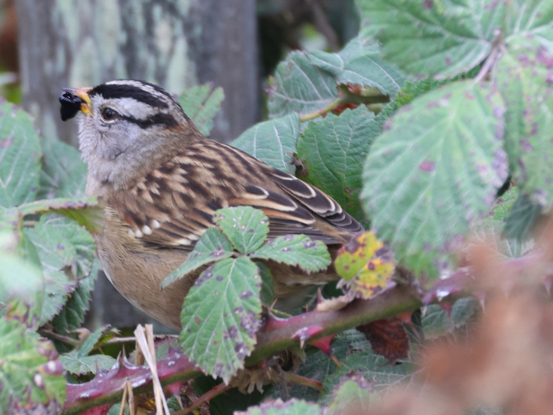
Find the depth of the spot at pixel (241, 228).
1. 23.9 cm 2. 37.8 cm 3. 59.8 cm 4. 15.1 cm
2. 37.8 cm

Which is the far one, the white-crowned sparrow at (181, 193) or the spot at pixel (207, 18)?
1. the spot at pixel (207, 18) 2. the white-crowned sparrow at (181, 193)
1. the spot at pixel (207, 18)

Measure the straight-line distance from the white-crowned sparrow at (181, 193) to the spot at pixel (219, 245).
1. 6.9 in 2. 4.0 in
2. 4.0 in

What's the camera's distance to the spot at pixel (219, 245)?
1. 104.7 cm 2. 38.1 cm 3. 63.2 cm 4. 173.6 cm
2. 38.1 cm

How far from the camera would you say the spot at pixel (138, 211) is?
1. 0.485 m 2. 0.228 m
1. 0.485 m

